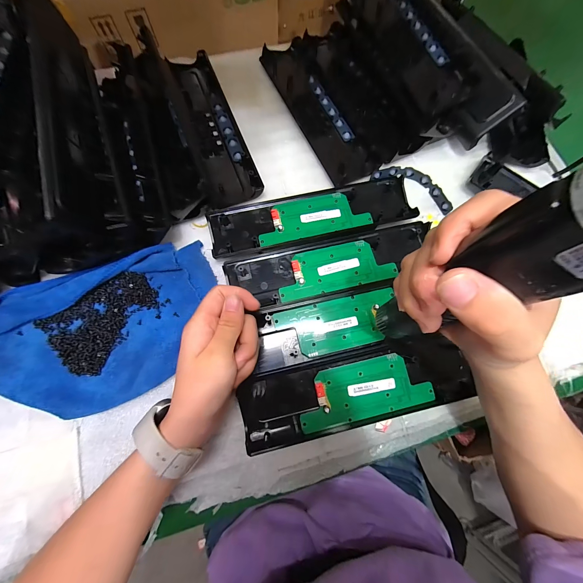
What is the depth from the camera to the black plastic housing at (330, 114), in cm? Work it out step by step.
Edges: (296, 37), (376, 170)
Actual span parallel to the image plane ~ 21.9 cm
Apparent span = sqrt((376 - 296)**2 + (170 - 37)**2) = 155 px
Focal length ~ 270 px
Depth = focal length * actual span / apparent span = 270 * 21.9 / 155 = 38.1 cm
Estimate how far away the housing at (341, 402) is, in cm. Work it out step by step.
Edges: (238, 404), (456, 347)
Actual span parallel to the image plane ~ 23.2 cm
Apparent span = sqrt((456 - 238)**2 + (404 - 347)**2) = 225 px
Depth = focal length * actual span / apparent span = 270 * 23.2 / 225 = 27.8 cm
